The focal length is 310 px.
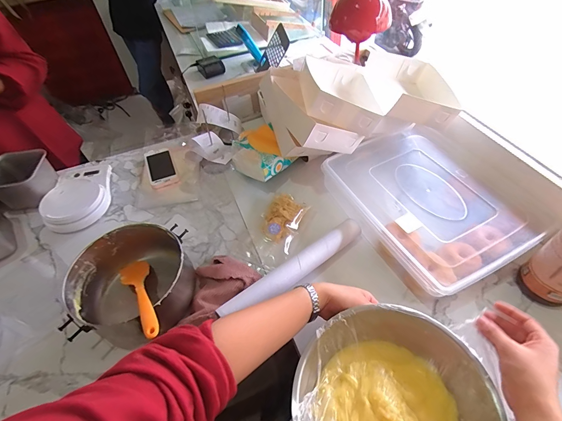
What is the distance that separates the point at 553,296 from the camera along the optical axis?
0.479 meters

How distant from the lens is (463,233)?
0.527 meters

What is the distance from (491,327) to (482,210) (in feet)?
0.763

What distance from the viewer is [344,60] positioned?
824mm

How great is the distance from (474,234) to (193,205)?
1.898ft

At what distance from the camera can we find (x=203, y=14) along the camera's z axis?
4.323 feet

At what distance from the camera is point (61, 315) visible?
0.558 m

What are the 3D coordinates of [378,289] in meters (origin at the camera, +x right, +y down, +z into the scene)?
(0.210, 0.171, 0.654)

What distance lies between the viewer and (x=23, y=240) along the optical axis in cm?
69.0

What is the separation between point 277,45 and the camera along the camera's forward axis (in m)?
0.890

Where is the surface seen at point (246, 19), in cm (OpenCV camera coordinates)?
(-14.1, -78.3, 125.9)

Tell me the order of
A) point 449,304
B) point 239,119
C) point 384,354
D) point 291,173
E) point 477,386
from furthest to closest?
point 239,119 → point 291,173 → point 449,304 → point 384,354 → point 477,386

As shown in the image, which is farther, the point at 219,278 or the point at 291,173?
the point at 291,173

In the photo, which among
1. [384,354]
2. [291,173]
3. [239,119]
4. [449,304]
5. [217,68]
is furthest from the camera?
[217,68]

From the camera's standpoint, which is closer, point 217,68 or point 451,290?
point 451,290

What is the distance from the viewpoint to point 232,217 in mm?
679

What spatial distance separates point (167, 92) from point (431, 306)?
6.430 feet

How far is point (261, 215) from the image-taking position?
0.660 m

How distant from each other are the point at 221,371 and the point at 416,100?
0.534 meters

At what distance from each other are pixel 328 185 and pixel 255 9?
91.9cm

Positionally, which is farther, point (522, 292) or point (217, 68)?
point (217, 68)

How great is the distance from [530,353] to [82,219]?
80.8cm

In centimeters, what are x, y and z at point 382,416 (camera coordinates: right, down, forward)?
(12.9, 26.1, 38.4)
